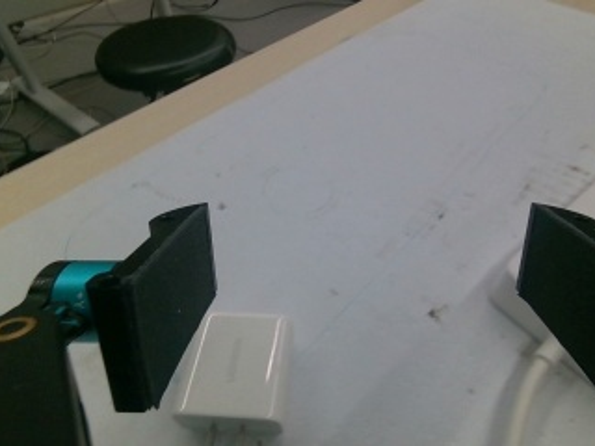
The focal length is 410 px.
How distant is the white charger near (235, 370) from the surface at (545, 354), in cm?
Answer: 14.7
Which one's nearer, the surface at (335, 223) or the white charger near (235, 370)?
Answer: white charger near (235, 370)
Need depth of the surface at (51, 231) from the camera. Answer in cm.
Answer: 27.4
Tell me which of the surface at (582, 331) and the surface at (545, 354) is more distant from the lens.
Answer: surface at (545, 354)
